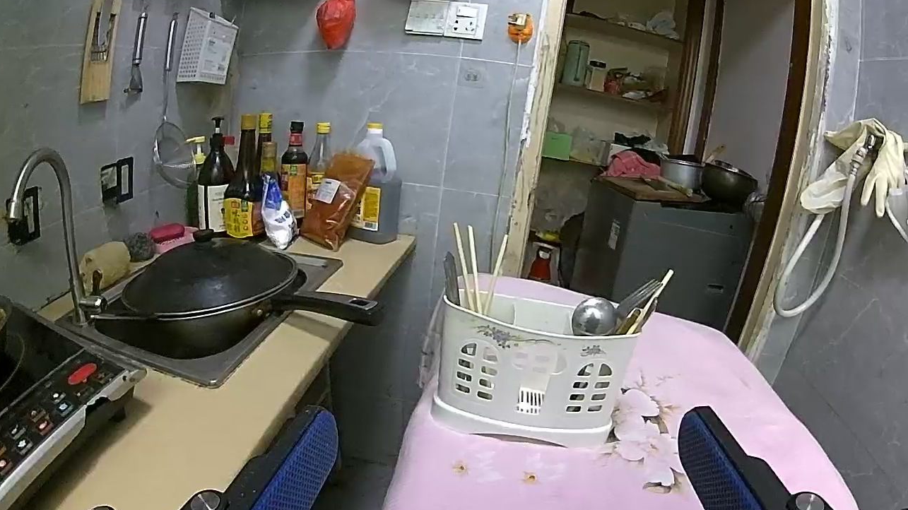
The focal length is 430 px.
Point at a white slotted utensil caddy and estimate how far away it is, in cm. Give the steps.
Position in the image: (514, 370)
Opposite edges: (439, 357), (622, 382)
Apparent span = √((622 - 439)² + (382 - 357)²) = 185 px
Real span ≈ 17.7 cm
Distance = focal length × real span / apparent span = 430 × 17.7 / 185 = 41.1 cm
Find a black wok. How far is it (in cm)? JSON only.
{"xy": [204, 294], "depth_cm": 49.8}
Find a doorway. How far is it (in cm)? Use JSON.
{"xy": [695, 92], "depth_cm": 189.1}
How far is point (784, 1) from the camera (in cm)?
107.7
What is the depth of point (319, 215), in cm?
82.4
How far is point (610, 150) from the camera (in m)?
2.040
